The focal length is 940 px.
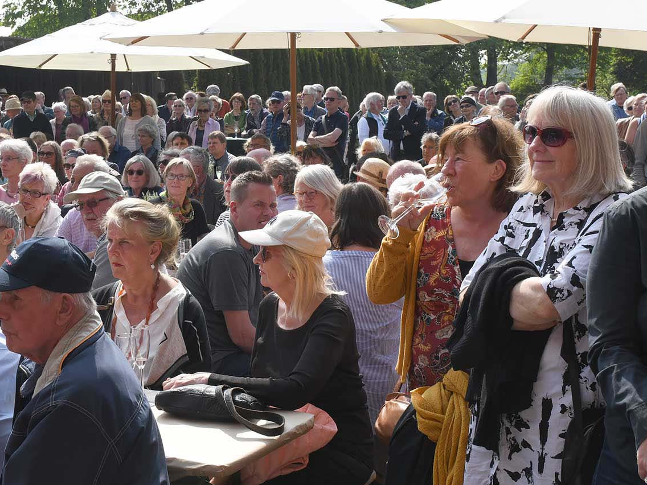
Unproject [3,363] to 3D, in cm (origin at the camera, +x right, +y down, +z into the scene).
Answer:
(-110, 42, 316)

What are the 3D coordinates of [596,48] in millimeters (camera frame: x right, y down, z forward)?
(2068, -1480, 7401)

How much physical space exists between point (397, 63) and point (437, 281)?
31692mm

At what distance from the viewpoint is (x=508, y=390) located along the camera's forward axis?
120 inches

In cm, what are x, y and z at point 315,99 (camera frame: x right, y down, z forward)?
(-14, -240, 1585)

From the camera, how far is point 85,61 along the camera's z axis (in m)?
13.0

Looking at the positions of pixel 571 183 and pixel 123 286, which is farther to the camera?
pixel 123 286

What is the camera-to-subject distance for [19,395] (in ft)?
10.2

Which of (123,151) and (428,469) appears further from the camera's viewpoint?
(123,151)

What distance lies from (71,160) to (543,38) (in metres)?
5.02

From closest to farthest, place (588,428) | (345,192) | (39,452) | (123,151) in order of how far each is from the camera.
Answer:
1. (39,452)
2. (588,428)
3. (345,192)
4. (123,151)

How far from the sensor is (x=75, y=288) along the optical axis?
2.82 metres

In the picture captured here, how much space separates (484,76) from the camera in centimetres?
4339

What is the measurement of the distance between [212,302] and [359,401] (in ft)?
3.51

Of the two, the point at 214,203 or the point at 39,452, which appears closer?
the point at 39,452

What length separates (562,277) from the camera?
2929 mm

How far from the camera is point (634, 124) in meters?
12.3

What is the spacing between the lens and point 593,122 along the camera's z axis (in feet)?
10.4

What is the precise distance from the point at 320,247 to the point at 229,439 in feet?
2.84

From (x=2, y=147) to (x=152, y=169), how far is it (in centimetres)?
131

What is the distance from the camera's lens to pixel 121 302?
14.5 feet

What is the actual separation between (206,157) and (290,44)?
133 centimetres

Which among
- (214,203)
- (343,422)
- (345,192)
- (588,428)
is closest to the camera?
(588,428)
